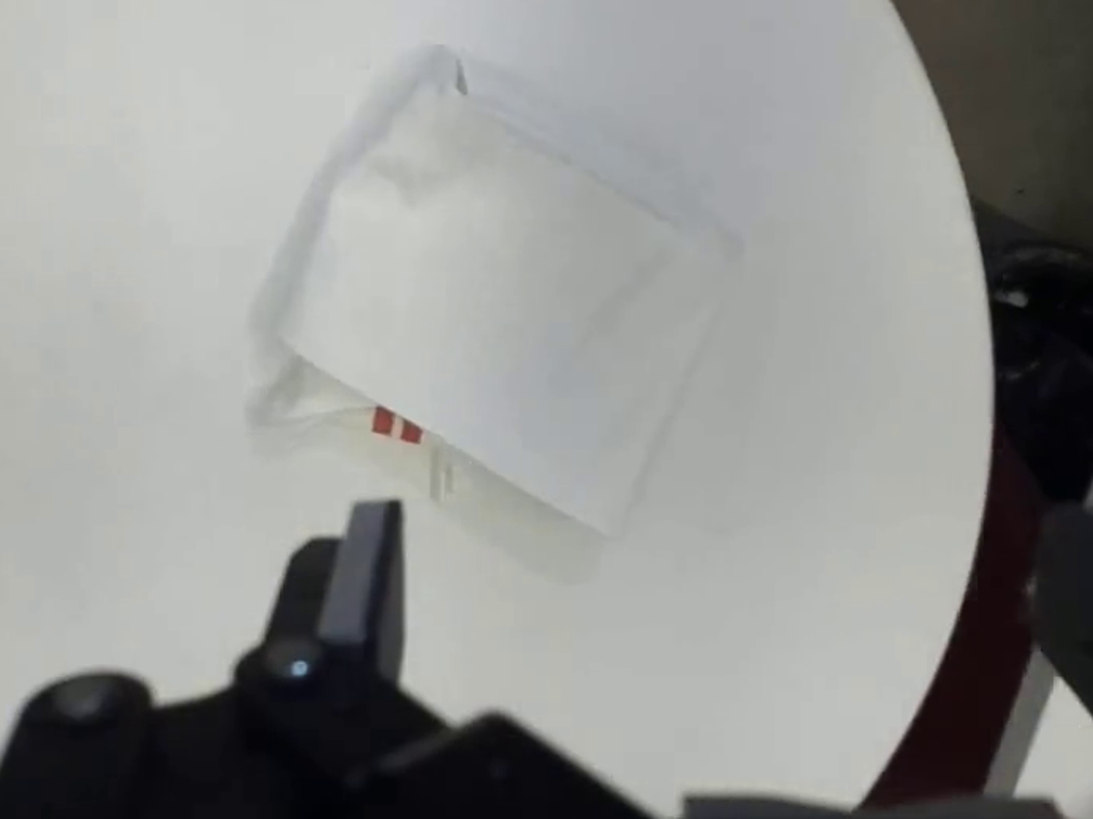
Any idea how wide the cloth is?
About 7.5 in, judging by the image.
